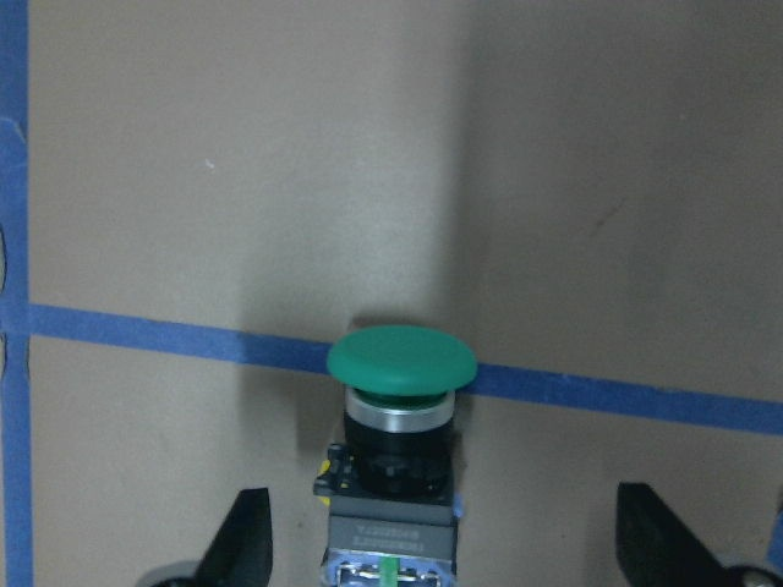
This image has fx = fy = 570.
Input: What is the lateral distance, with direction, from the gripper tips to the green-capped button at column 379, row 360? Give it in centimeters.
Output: That's 1.6 cm left.
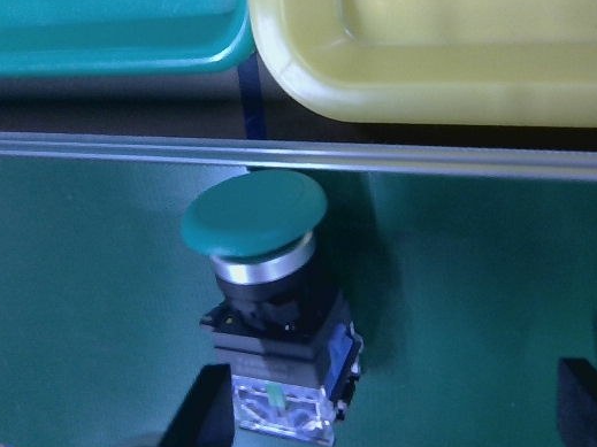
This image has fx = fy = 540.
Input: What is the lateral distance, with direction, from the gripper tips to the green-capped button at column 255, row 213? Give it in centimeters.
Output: That's 3.9 cm left.
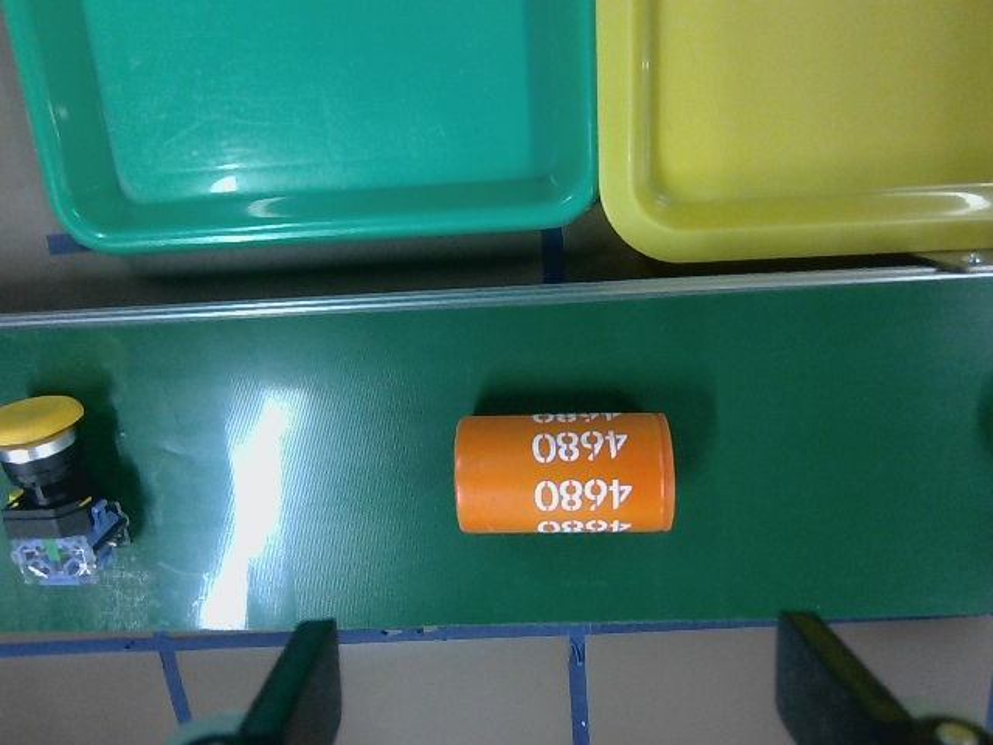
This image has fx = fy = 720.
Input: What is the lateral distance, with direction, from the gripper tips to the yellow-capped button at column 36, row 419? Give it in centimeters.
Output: That's 19.6 cm left.
